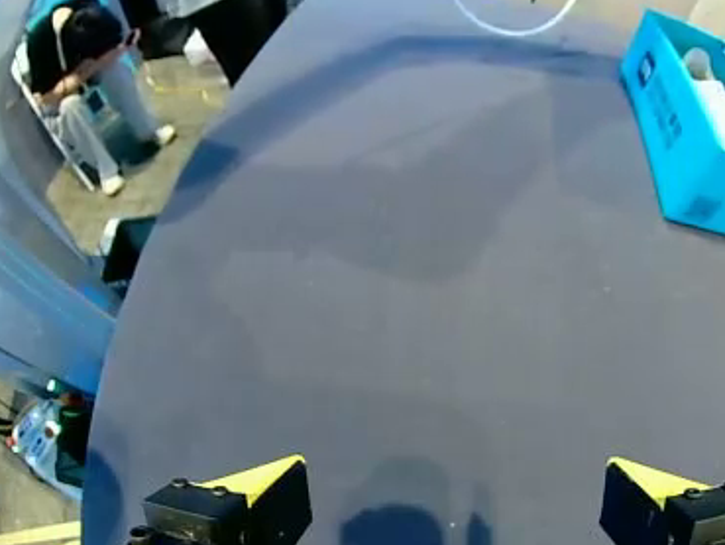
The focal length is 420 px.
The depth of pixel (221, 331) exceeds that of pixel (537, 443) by 3.6 inches.
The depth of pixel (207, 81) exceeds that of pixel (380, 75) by 54.3 inches.
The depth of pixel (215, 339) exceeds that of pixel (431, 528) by 4.3 inches.
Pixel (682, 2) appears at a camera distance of 42.0 inches.
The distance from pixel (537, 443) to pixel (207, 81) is 89.5 inches.
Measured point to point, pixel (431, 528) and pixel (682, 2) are 78.3 inches apart.
